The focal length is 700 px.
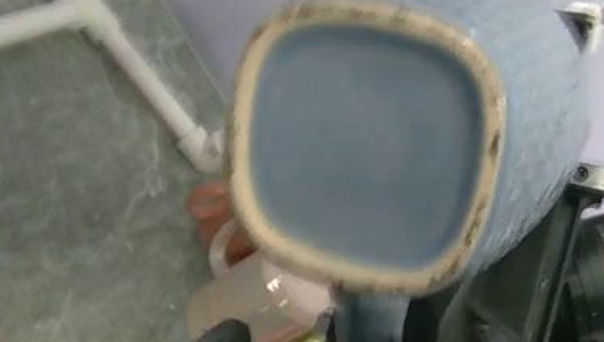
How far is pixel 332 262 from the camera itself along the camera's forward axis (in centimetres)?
12.0

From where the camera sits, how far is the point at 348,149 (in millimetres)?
117

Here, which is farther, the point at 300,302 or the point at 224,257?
the point at 224,257

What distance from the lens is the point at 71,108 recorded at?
0.699 metres

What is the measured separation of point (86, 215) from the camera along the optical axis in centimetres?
64.2

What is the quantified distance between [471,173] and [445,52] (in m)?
0.020

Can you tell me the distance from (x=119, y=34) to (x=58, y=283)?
11.47 inches

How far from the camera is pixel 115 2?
83.3 centimetres

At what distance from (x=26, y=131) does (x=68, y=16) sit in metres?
0.144

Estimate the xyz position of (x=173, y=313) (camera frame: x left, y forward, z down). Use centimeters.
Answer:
(11.8, 65.0, 13.2)

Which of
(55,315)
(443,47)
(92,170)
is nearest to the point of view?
(443,47)

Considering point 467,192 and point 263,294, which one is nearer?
point 467,192

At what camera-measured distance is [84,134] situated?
692 millimetres

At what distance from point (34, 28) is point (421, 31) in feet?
2.122

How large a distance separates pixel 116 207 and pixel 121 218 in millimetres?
12

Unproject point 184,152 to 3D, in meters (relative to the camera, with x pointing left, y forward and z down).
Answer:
(0.124, 0.776, -0.018)

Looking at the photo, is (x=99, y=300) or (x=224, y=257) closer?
(x=99, y=300)

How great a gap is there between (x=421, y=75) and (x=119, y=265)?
0.566 meters

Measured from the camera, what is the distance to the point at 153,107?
0.782 meters

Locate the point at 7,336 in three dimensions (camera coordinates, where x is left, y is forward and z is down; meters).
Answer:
(0.215, 0.527, 0.122)

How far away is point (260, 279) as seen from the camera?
0.601 m

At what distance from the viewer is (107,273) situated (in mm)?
622

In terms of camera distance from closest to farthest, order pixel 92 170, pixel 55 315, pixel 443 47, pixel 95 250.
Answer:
pixel 443 47 → pixel 55 315 → pixel 95 250 → pixel 92 170
